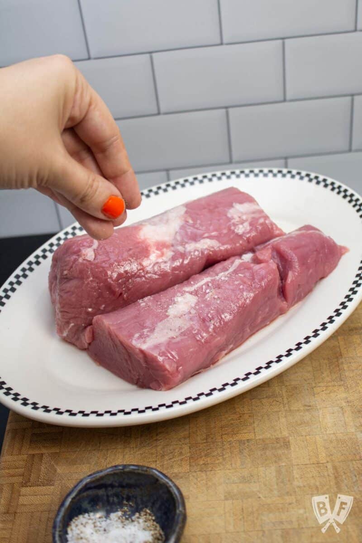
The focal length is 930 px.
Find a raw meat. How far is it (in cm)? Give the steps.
Position in the image: (210, 310)
Edge pixels: (101, 364), (338, 245)
Span in the image = √((338 − 101)² + (364 − 245)²) = 265 px
Physical span ≈ 17.0 cm
Distance = focal length × physical span ÷ span in the image = 930 × 17.0 ÷ 265 = 59.7 cm
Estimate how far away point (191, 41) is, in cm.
74.8
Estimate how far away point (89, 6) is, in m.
0.731
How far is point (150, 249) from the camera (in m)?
0.642
